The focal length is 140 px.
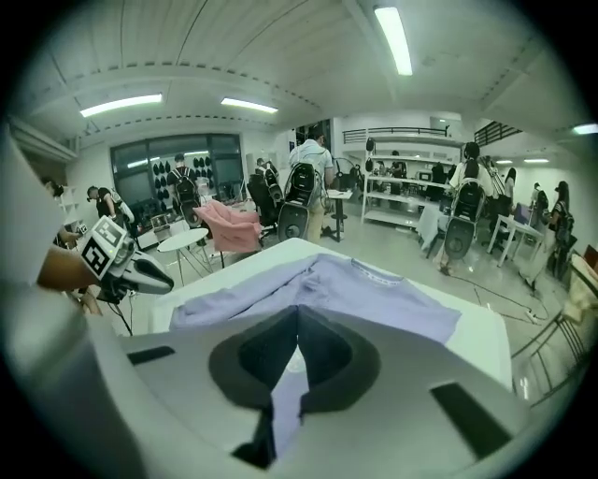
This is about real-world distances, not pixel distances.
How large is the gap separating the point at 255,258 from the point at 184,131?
4.424 meters

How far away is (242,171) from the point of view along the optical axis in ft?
13.503

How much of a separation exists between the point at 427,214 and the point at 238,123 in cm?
495.0

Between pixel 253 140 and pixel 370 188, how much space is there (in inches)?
146.47

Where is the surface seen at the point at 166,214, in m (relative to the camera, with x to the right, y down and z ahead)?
(-3.398, -0.622, 2.863)

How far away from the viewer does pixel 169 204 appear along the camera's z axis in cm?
288.0

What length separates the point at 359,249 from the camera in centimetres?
202.0

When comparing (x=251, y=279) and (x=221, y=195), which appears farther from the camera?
(x=221, y=195)

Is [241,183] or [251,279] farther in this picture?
[241,183]

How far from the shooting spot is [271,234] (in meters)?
2.519

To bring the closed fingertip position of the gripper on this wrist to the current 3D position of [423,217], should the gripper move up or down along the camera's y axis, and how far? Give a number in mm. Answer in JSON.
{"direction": "up", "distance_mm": 385}

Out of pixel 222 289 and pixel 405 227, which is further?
pixel 405 227

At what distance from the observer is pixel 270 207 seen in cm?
211.7

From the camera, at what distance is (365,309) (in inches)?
10.49

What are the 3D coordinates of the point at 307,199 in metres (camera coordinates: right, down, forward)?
(0.101, -0.392, 1.390)

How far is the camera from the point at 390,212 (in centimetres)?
299.6

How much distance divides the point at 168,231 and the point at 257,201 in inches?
102.36

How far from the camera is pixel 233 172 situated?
3940mm

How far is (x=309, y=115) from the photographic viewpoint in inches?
124.16

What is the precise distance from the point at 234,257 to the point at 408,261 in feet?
8.140

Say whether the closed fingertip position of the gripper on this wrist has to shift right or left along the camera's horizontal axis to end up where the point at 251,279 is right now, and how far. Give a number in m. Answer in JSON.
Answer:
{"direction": "left", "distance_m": 0.123}

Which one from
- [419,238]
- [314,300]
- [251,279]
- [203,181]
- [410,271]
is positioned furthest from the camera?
[203,181]

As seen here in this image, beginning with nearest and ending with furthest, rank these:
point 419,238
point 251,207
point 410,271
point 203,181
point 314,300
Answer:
1. point 314,300
2. point 410,271
3. point 419,238
4. point 203,181
5. point 251,207

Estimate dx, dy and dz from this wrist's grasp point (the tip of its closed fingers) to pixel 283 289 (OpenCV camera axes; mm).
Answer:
(-28, 71, 225)

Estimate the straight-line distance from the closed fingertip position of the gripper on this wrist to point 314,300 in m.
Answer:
0.225

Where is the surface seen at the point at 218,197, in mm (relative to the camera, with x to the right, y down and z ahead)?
(-2389, -1224, 3832)

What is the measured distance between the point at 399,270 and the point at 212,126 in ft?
16.808
